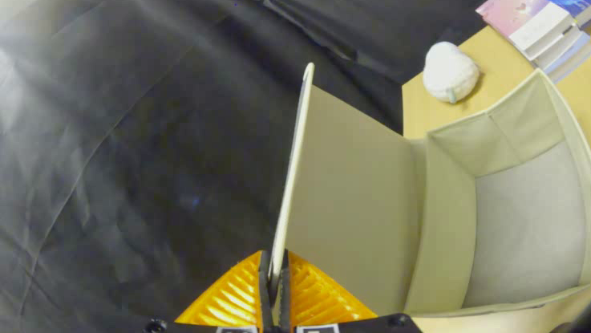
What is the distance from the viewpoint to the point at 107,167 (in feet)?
1.364

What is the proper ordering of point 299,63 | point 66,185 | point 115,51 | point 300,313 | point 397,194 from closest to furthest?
point 300,313 → point 397,194 → point 66,185 → point 115,51 → point 299,63

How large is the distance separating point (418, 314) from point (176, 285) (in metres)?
0.420

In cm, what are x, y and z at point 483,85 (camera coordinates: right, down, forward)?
(42.5, -19.7, 45.2)

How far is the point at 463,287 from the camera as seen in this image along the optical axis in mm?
276

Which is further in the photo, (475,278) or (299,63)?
(299,63)

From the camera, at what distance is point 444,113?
556 mm

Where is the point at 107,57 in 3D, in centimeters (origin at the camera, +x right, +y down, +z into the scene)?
(-42.4, -28.1, 43.7)

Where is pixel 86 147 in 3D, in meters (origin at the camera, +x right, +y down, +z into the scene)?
(-0.412, -0.037, 0.400)

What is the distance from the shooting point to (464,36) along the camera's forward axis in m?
0.617

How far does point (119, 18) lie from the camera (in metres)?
0.450

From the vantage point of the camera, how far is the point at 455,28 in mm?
609

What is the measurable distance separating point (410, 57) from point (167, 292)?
40.16 inches

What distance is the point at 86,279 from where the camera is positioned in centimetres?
33.8

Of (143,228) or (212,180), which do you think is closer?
(143,228)

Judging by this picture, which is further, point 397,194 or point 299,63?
point 299,63

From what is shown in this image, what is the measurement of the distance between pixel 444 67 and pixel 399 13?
344 mm

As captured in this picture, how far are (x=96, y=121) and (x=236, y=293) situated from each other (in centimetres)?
52.0

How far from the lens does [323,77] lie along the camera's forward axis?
75.7 cm

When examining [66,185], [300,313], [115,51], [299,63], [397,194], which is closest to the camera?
[300,313]

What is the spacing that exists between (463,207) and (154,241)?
522 mm

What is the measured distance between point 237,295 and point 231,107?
53.5 centimetres

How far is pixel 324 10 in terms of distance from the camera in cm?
70.5
